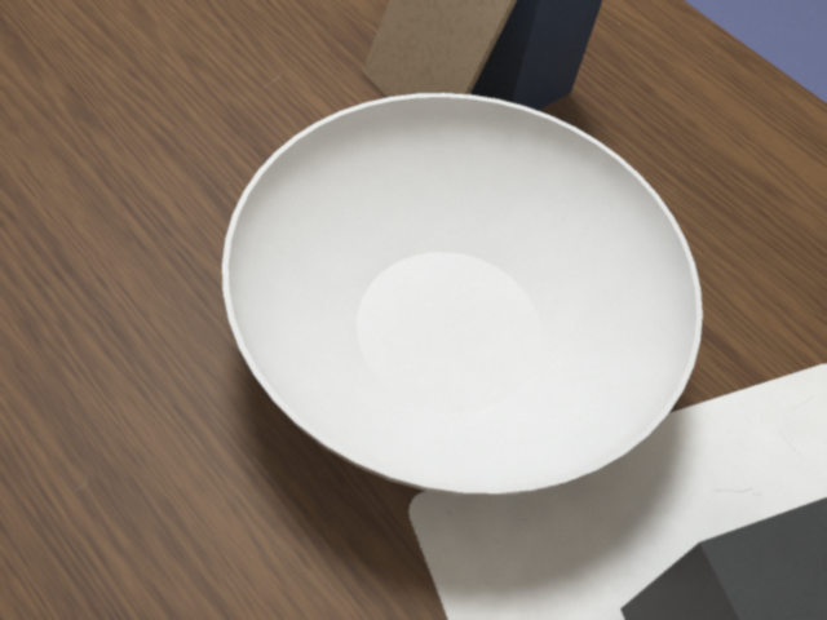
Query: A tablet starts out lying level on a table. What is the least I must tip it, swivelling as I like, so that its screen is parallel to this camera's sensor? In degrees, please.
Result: 33
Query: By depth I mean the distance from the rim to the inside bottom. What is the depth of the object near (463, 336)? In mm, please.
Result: 52
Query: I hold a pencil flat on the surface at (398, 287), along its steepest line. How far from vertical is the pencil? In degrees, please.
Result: 90
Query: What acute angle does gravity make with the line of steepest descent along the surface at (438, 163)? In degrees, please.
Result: 48
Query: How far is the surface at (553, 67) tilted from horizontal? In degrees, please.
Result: 90
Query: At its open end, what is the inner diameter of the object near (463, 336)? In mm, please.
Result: 202
